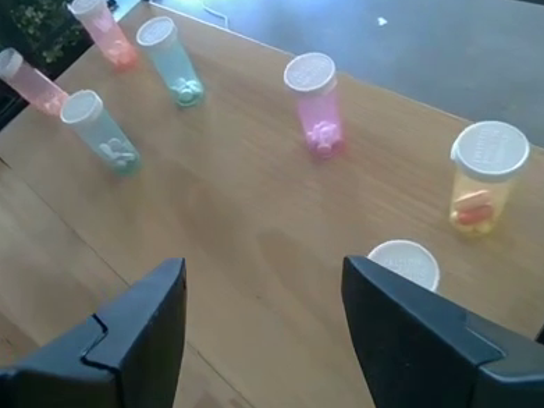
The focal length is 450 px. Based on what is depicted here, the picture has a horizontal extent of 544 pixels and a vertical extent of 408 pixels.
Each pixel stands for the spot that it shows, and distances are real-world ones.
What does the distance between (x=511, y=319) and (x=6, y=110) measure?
654 millimetres

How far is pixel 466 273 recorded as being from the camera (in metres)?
0.226

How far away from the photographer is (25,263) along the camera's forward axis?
479 mm

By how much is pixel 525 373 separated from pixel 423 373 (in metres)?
0.017

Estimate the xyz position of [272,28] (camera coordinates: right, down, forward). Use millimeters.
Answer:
(-4, -718, 1837)

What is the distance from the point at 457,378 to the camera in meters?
0.066

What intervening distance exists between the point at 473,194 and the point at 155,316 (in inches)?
6.93

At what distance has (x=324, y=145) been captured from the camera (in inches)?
10.65

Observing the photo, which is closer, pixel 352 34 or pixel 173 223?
pixel 173 223

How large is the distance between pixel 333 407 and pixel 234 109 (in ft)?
0.656

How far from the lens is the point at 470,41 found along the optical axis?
1568 mm

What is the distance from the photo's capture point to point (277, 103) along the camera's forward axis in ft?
1.019

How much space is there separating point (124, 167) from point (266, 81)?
0.388 feet

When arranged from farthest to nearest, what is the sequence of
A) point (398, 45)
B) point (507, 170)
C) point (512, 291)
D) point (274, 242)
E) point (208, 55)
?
point (398, 45), point (208, 55), point (274, 242), point (512, 291), point (507, 170)

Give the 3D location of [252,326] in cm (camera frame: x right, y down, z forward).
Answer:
(-1.1, 6.4, 23.6)

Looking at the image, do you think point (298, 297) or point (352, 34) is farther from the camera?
point (352, 34)

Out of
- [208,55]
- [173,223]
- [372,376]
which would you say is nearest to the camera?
[372,376]

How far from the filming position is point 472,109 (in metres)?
1.437

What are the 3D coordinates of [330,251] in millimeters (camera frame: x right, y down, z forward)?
(31, 25, 248)

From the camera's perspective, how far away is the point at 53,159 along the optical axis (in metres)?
0.337

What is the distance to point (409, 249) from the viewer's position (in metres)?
0.175

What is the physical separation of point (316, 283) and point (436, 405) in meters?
0.170

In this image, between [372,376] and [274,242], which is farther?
[274,242]
